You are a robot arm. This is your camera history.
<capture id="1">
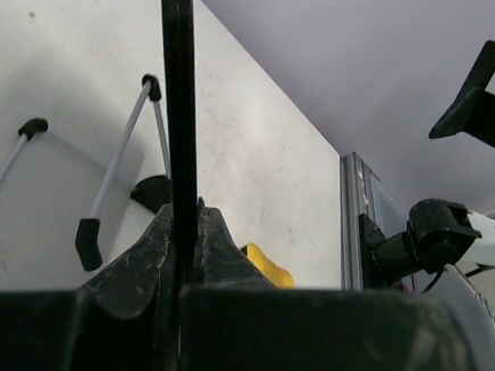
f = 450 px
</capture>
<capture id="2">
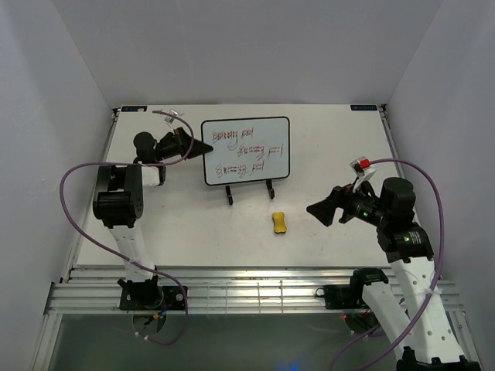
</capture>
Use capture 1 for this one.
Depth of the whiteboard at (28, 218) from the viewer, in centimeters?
29.6
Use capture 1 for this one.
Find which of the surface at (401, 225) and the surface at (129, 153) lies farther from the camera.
surface at (401, 225)
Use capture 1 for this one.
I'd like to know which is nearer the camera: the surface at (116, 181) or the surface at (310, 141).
surface at (116, 181)
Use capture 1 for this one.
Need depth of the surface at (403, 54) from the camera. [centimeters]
81.2
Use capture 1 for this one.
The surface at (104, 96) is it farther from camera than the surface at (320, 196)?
no
